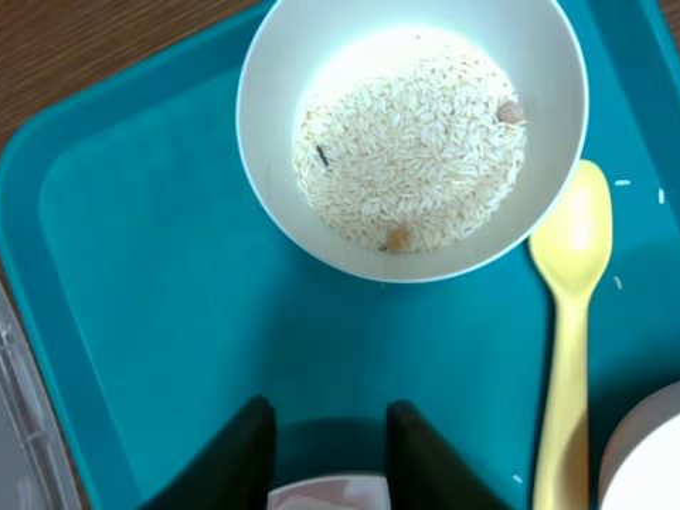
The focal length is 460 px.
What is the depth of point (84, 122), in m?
0.221
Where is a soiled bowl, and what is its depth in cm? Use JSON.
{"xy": [520, 29], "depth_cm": 16.5}
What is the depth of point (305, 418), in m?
0.215
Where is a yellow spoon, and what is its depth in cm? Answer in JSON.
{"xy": [571, 241], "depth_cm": 18.5}
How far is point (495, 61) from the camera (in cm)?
18.3
